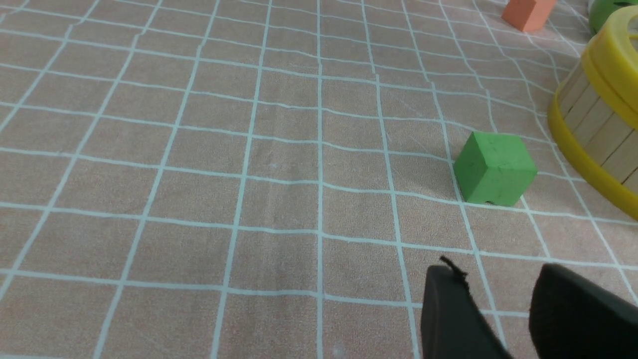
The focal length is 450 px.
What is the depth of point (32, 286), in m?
0.214
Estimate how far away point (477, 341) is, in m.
0.082
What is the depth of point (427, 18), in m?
0.510
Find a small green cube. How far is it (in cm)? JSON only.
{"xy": [494, 166], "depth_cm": 28.3}
